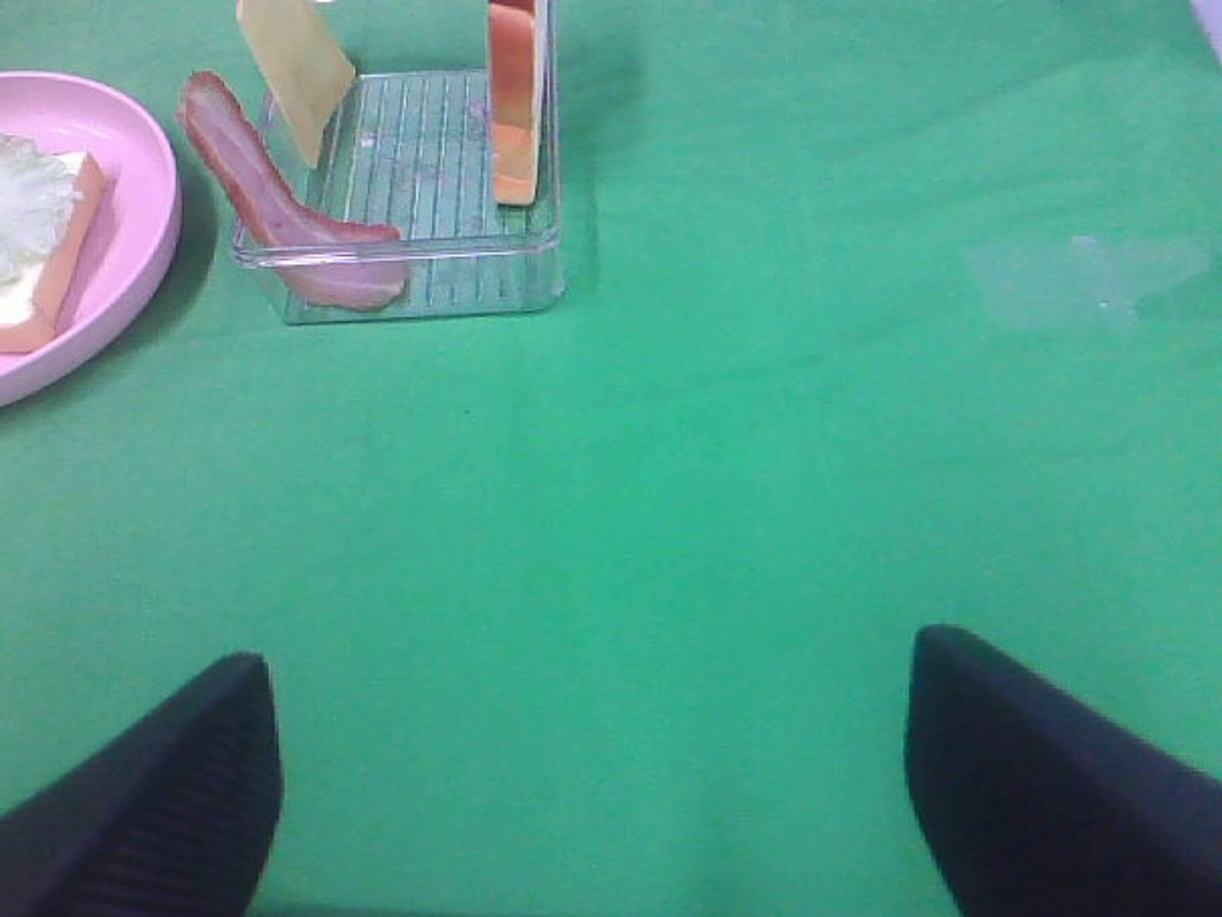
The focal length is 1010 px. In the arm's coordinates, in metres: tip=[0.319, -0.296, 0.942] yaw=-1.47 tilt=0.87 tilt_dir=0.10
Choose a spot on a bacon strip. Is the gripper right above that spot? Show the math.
Bacon strip: pixel (227, 142)
Going straight down, the gripper lands at: (556, 889)
Gap right in the image ≈ -0.126 m
Gap up in the image ≈ 0.261 m
Image right, in the arm's axes = (cos(yaw), sin(yaw)) = (cos(-1.47), sin(-1.47)) = (0.101, -0.995)
Image up, in the arm's axes = (-sin(yaw), cos(yaw)) = (0.995, 0.101)
Move = gap right × image right + gap up × image up = -0.126 × (0.101, -0.995) + 0.261 × (0.995, 0.101) = (0.247, 0.152) m
Goal = tip + move = (0.319, -0.296) + (0.247, 0.152) = (0.566, -0.144) m
Length of the move = √(0.247² + 0.152²) = 0.290 m
Lined up (within 0.02 m)? 0.290 ≥ 0.02, so no
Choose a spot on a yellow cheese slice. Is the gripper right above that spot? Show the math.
Yellow cheese slice: pixel (308, 71)
Going straight down, the gripper lands at: (556, 889)
Gap right in the image ≈ -0.116 m
Gap up in the image ≈ 0.356 m
Image right, in the arm's axes = (cos(yaw), sin(yaw)) = (cos(-1.47), sin(-1.47)) = (0.101, -0.995)
Image up, in the arm's axes = (-sin(yaw), cos(yaw)) = (0.995, 0.101)
Move = gap right × image right + gap up × image up = -0.116 × (0.101, -0.995) + 0.356 × (0.995, 0.101) = (0.343, 0.151) m
Goal = tip + move = (0.319, -0.296) + (0.343, 0.151) = (0.662, -0.145) m
Length of the move = √(0.343² + 0.151²) = 0.375 m
Lined up (within 0.02 m)? 0.375 ≥ 0.02, so no
